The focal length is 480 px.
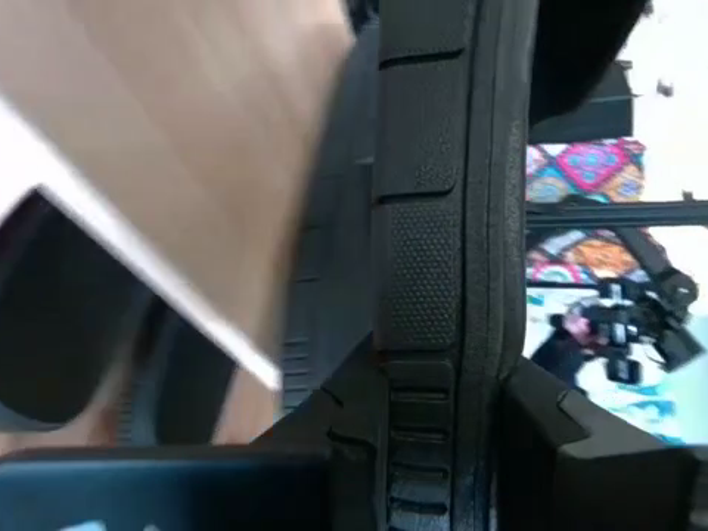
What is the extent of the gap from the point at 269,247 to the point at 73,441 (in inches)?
7.25

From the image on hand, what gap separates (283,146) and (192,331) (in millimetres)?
173

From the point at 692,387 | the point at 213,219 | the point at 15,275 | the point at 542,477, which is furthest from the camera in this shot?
the point at 692,387

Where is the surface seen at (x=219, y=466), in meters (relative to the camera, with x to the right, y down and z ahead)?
(-0.010, 0.015, 0.035)

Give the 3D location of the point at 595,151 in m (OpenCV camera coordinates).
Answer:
(1.534, -0.727, 2.914)

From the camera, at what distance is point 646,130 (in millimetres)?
2940

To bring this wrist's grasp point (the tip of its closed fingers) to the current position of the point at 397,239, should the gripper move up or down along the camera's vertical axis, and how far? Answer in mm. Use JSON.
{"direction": "up", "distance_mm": 24}

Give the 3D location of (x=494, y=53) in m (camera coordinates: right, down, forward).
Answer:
(0.023, -0.035, 0.077)

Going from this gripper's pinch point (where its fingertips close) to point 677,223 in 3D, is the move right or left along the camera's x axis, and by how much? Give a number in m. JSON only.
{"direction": "right", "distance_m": 0.448}

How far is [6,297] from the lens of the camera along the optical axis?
219 millimetres

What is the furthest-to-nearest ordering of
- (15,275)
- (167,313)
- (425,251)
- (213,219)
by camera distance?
1. (167,313)
2. (15,275)
3. (213,219)
4. (425,251)

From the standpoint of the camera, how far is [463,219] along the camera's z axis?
0.077 meters

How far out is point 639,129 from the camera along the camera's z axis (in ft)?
9.720

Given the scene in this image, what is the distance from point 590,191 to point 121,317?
9.946 feet

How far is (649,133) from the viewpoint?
2931 millimetres

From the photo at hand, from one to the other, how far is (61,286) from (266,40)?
15.4 cm

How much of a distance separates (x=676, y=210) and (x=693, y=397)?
2.196 meters

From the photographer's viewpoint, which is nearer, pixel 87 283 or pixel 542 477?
pixel 542 477

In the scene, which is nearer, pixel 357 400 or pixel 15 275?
pixel 357 400

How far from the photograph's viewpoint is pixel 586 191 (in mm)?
2824

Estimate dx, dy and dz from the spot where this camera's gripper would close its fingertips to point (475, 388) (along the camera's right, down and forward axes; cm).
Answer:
(0.0, 0.0, -3.2)

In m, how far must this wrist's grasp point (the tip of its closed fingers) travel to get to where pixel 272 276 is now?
0.103

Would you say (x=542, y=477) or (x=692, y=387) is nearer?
(x=542, y=477)

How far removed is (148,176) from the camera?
0.137 m

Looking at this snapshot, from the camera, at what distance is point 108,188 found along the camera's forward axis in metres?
0.124

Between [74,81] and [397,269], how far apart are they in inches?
3.60

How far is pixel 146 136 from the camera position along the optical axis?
137 mm
